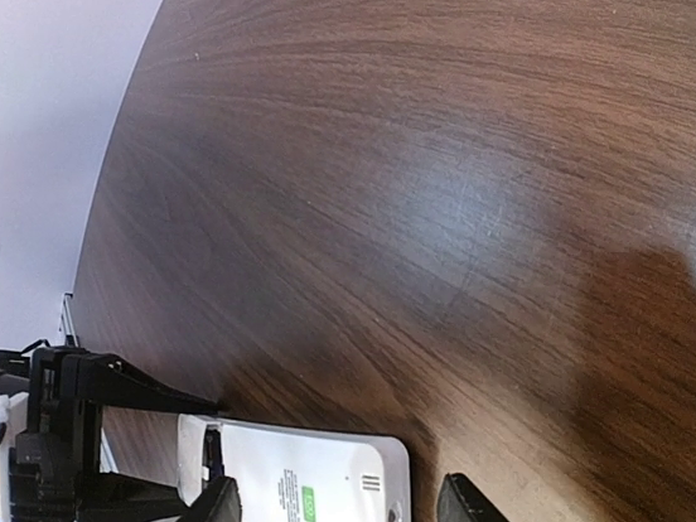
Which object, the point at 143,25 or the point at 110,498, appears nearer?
the point at 110,498

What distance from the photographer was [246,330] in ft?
0.716

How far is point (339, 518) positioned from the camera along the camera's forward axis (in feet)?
0.434

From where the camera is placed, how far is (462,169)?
14.2 cm

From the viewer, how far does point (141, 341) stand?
0.329 m

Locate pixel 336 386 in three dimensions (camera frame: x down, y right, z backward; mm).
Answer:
(51, -5, -169)

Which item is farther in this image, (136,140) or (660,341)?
(136,140)

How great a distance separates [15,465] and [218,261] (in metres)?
0.166

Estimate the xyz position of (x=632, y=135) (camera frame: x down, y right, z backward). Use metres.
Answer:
(-0.037, 0.083, -0.102)

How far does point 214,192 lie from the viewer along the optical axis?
26.5 centimetres

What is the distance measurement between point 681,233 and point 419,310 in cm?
8.9

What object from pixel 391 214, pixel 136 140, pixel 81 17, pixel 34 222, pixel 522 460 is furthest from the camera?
pixel 34 222

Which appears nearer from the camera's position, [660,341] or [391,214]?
[660,341]

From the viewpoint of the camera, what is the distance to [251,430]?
176 millimetres

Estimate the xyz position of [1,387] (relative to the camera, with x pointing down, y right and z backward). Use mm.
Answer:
(67, -183, -168)

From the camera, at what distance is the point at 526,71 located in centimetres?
12.8

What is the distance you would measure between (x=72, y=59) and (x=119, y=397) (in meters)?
0.572

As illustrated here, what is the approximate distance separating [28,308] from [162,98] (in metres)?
0.488

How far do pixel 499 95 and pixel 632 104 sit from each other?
0.047 m

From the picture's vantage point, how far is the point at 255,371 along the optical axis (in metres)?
0.208

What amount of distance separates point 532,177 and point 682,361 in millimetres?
71

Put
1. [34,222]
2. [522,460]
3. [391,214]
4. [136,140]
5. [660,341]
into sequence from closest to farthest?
[660,341] < [522,460] < [391,214] < [136,140] < [34,222]

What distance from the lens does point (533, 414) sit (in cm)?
11.2
